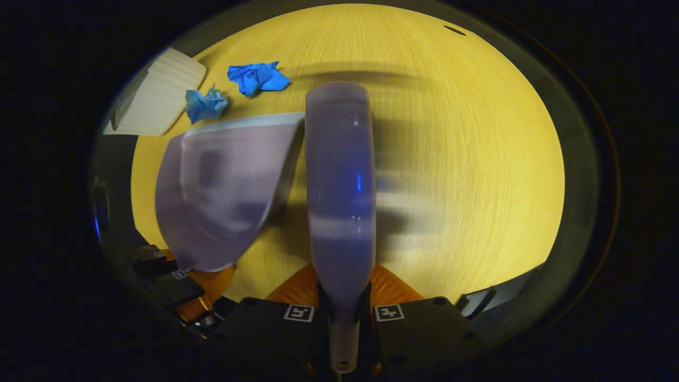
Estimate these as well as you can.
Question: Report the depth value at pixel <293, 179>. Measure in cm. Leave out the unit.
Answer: 14

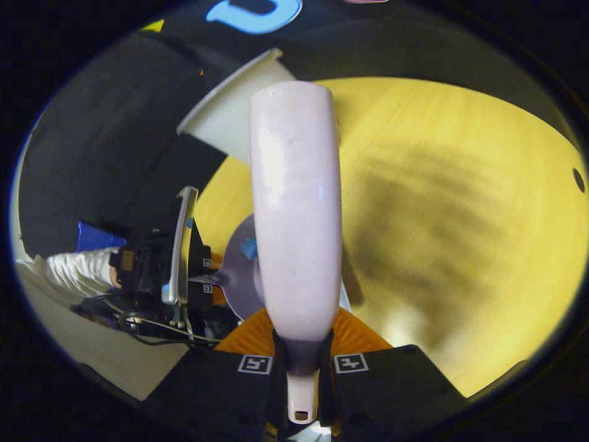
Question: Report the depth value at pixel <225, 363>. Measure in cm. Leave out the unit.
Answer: 6

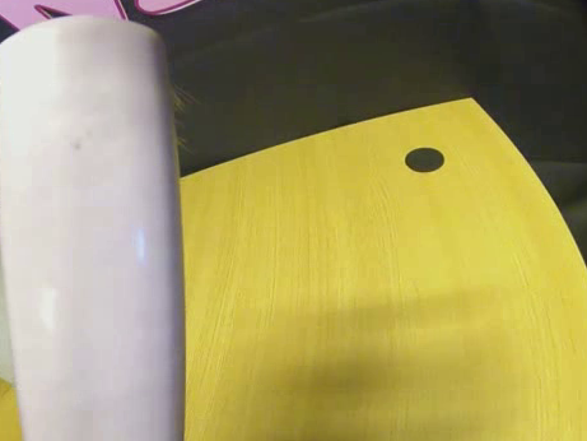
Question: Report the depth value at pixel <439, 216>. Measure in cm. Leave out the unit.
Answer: 47

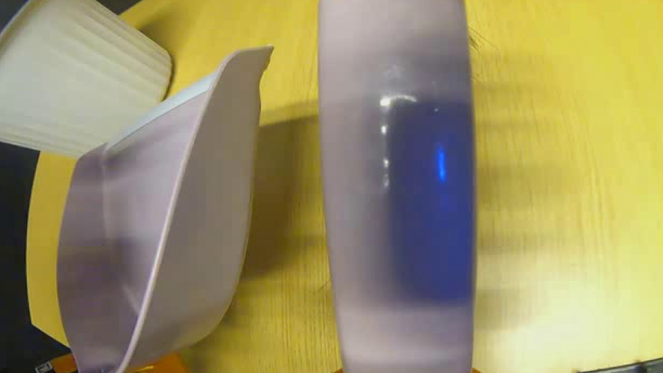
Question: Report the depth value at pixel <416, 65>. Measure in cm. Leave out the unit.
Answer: 8

